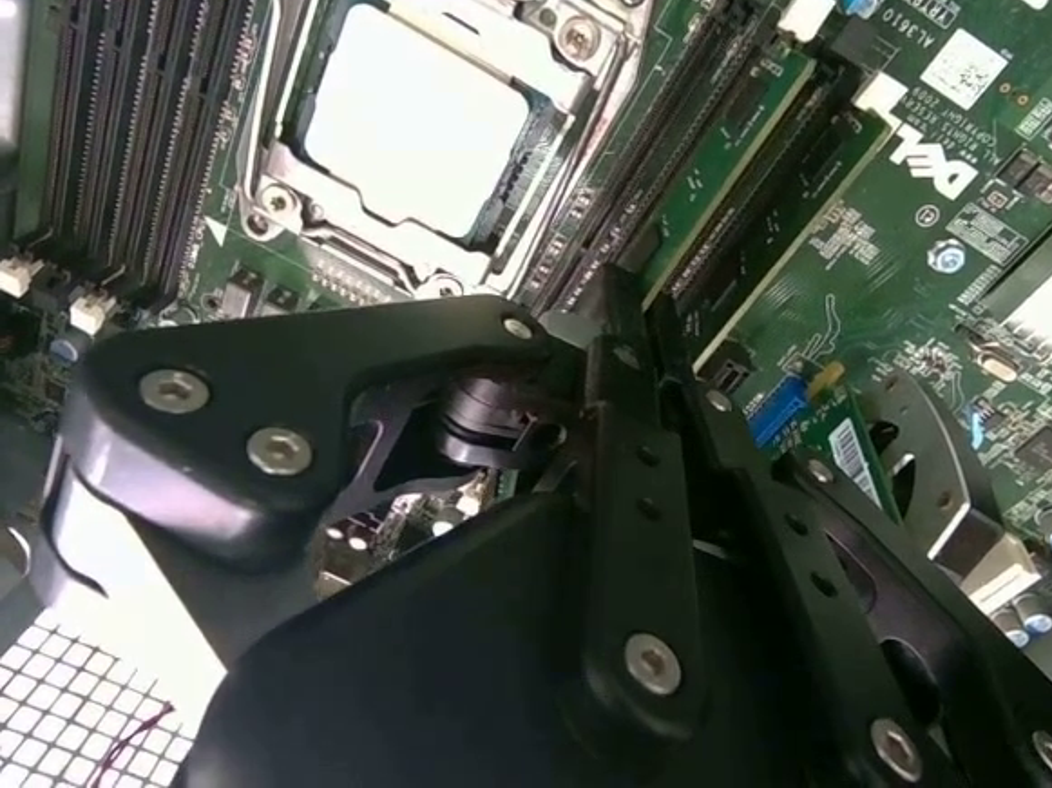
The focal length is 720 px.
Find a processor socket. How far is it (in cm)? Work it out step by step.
Pixel: (444, 91)
Edges: (267, 79), (606, 137)
Size in pixels = √((606 − 267)² + (137 − 79)²) = 344 px
Real size ≈ 7.9 cm
Distance = focal length × real size ÷ size in pixels = 720 × 7.9 ÷ 344 = 16.5 cm
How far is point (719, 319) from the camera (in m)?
0.155
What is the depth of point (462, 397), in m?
0.111
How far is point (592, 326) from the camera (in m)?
0.144
